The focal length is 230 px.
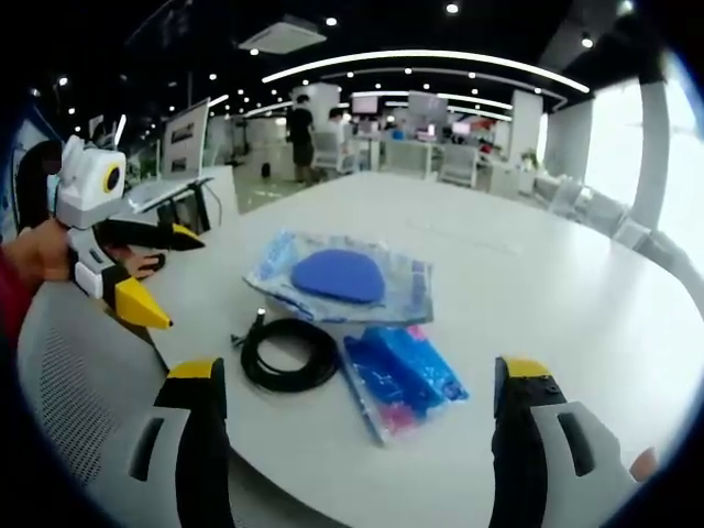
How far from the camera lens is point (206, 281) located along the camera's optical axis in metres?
0.365

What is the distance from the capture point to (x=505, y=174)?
2.418m

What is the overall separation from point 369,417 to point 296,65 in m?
5.603

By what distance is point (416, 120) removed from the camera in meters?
2.875

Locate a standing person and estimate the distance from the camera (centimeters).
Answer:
(300, 132), 312.7 centimeters

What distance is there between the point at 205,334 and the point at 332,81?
6081 millimetres

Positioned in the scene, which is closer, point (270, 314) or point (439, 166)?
point (270, 314)

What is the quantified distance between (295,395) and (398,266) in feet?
0.628

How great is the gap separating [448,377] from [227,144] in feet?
18.580

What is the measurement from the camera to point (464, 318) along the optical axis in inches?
11.88

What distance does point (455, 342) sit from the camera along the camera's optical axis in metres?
0.266

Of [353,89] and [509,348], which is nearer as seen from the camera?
[509,348]

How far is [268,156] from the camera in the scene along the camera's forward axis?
171.83 inches

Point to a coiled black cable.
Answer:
(287, 352)

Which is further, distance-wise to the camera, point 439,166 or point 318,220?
point 439,166

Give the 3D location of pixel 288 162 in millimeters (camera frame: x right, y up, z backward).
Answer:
(-1348, 1925, -4206)

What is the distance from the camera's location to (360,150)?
11.304 feet

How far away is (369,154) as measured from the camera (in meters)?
3.534

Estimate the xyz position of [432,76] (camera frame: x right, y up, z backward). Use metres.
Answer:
(1.762, 4.260, -3.985)
